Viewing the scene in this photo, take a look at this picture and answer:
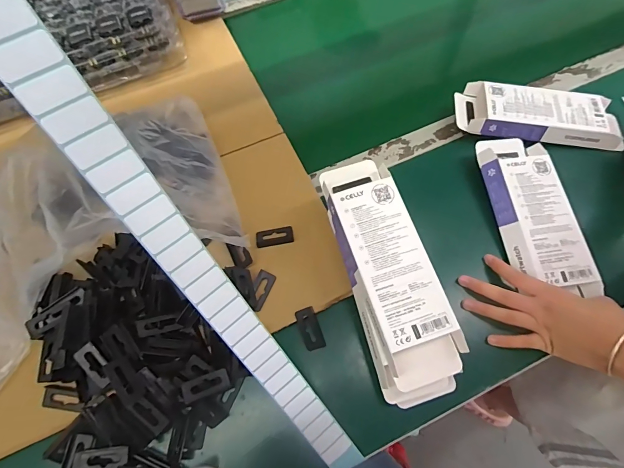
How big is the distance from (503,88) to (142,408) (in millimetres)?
615

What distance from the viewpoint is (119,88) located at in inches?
23.05

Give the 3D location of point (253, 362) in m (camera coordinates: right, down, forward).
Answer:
(-0.051, 0.112, 0.301)

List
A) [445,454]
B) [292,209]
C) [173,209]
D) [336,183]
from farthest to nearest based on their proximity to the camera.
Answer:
1. [445,454]
2. [292,209]
3. [336,183]
4. [173,209]

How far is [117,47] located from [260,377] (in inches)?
21.61

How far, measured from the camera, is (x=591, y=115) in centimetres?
48.7

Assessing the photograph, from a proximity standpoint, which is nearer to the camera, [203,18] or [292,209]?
[292,209]

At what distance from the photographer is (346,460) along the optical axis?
35.1 centimetres

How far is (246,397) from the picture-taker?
38.9cm

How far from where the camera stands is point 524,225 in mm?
422

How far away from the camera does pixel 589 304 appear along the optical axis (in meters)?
0.358

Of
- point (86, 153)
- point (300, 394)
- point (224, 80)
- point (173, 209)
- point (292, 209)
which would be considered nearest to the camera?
point (86, 153)

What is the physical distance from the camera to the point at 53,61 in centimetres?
17.9

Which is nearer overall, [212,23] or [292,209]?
[292,209]

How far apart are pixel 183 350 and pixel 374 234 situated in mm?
242

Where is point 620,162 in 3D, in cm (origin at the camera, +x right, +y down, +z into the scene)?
(45.5, -10.5, 51.0)

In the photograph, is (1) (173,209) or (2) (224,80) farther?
(2) (224,80)

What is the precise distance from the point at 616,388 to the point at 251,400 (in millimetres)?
378

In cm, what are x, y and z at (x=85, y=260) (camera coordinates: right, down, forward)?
(-28.3, 3.4, 43.4)

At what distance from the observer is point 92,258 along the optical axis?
0.439 m

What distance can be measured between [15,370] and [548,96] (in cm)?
76.6

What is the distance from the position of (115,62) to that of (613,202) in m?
0.787

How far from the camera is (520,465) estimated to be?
95.7 cm
